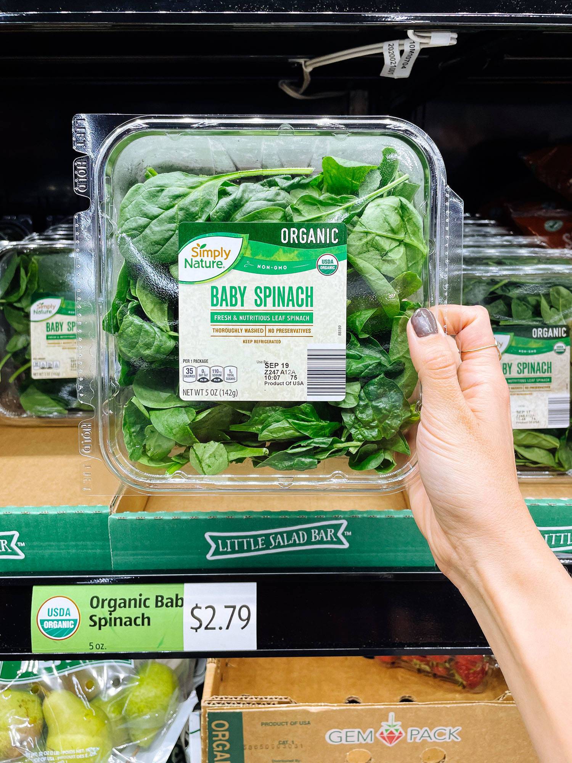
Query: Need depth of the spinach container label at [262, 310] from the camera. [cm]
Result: 38.5 centimetres
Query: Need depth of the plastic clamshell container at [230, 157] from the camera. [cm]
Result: 40.8 centimetres
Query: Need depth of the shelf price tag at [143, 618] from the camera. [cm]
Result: 41.8 centimetres
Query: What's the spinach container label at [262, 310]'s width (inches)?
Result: 3.3 inches
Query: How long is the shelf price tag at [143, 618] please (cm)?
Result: 12.4 centimetres
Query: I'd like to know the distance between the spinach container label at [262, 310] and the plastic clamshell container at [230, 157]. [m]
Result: 0.090 metres
